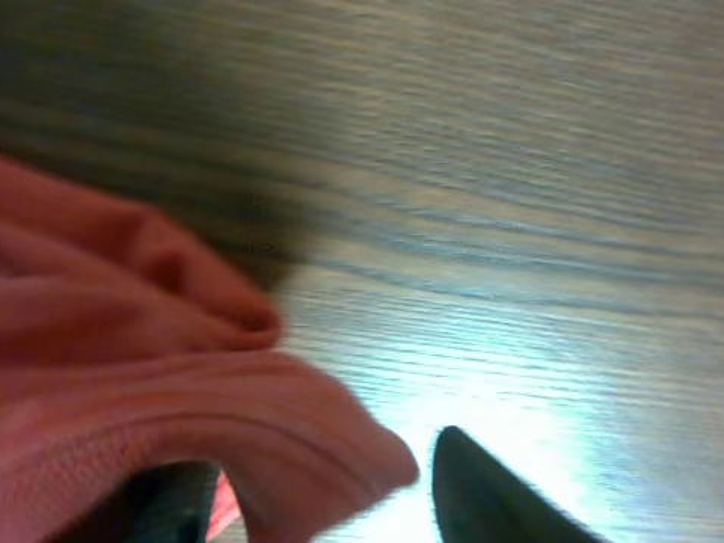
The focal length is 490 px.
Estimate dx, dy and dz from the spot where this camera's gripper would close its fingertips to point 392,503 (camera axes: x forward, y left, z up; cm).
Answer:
(6.0, -1.7, -3.8)

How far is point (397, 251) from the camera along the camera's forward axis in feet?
0.454

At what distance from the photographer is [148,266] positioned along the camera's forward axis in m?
0.124

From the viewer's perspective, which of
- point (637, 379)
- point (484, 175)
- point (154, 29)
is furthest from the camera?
point (637, 379)

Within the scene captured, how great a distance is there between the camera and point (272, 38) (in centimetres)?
12.2

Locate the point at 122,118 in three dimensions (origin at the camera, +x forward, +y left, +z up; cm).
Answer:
(11.9, 6.1, 3.9)

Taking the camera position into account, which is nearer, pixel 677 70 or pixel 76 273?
pixel 76 273

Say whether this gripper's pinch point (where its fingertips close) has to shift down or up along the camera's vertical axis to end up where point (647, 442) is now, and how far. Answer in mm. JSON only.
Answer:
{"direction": "down", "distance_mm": 21}

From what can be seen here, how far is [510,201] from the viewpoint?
0.141 m

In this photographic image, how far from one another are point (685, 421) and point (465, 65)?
13.4cm

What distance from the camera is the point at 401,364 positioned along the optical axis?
0.478 feet

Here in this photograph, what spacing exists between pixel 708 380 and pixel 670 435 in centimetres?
2.1

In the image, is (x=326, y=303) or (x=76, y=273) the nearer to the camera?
(x=76, y=273)

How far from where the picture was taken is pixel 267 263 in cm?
13.3

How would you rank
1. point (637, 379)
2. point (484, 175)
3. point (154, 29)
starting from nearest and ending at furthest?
point (154, 29)
point (484, 175)
point (637, 379)

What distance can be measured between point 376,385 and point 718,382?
112 millimetres

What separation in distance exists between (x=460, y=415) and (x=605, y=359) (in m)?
0.048

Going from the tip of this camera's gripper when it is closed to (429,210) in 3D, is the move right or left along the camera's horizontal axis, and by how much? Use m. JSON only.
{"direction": "right", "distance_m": 0.026}

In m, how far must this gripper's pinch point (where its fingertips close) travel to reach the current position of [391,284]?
0.057

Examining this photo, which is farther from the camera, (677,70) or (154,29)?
(677,70)

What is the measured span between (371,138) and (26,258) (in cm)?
9.3

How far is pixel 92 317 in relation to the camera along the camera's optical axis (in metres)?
0.118

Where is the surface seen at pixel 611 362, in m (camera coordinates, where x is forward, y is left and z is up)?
(0.157, -0.077, -0.028)

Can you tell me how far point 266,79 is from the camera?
0.405ft

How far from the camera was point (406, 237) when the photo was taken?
0.453ft

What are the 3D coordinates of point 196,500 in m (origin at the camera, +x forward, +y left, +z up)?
(0.079, 0.028, -0.038)

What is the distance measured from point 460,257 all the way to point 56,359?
4.36 inches
